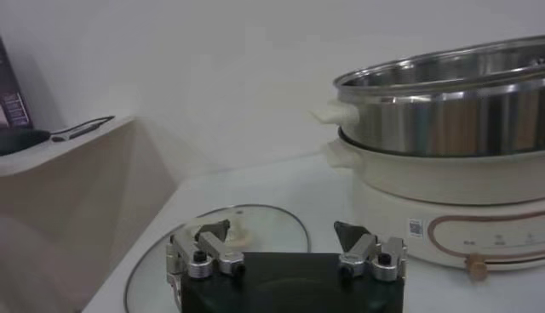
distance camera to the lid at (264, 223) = 0.500 m.
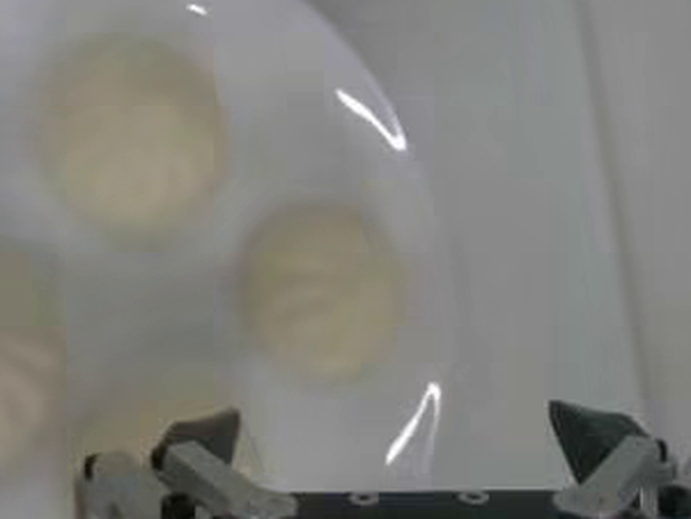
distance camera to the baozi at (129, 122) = 0.329 m.
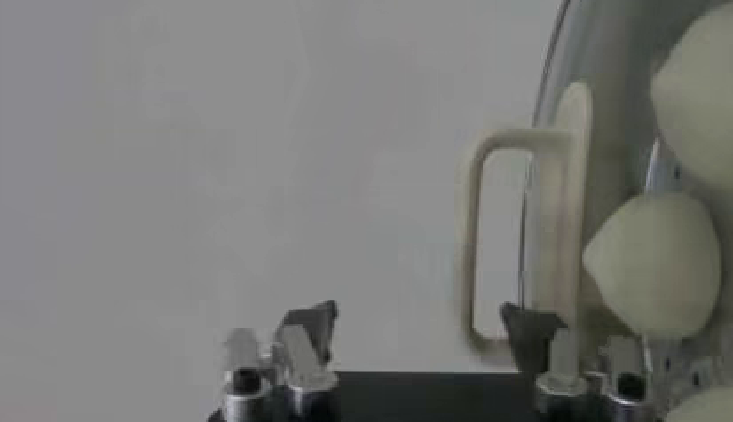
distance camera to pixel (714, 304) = 0.264 m.
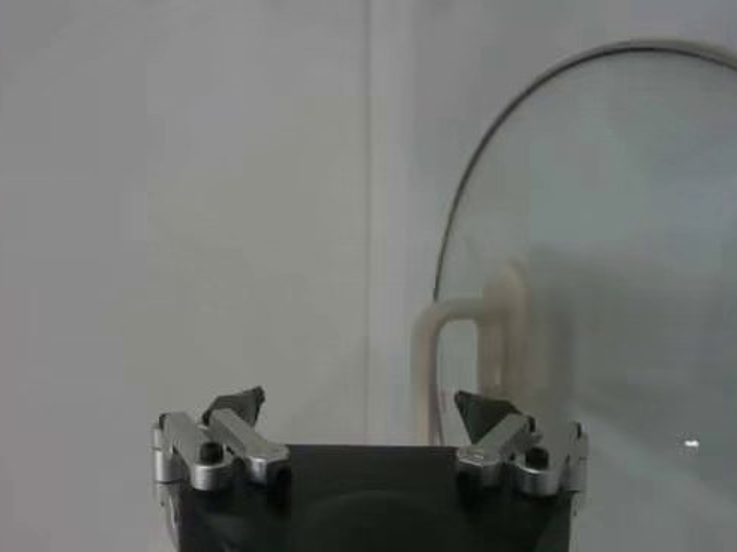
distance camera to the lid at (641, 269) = 0.185 m.
